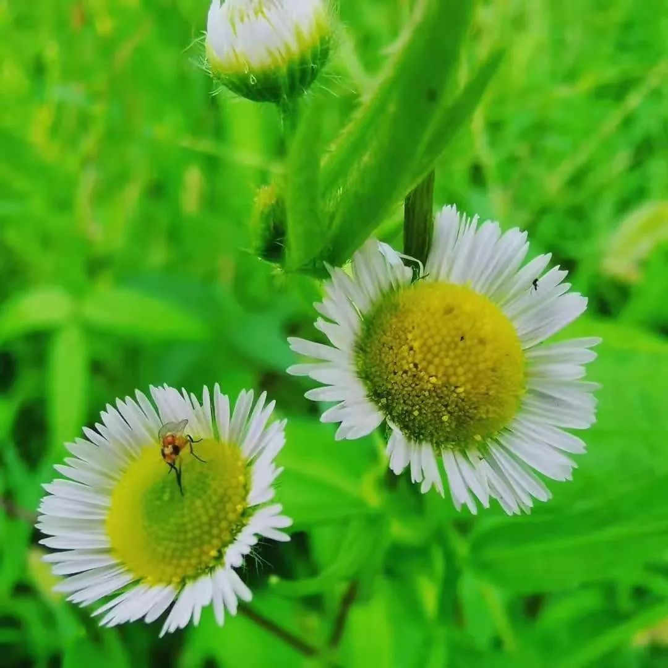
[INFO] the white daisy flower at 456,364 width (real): 0.7 inches
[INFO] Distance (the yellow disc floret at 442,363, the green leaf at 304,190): 0.6 inches
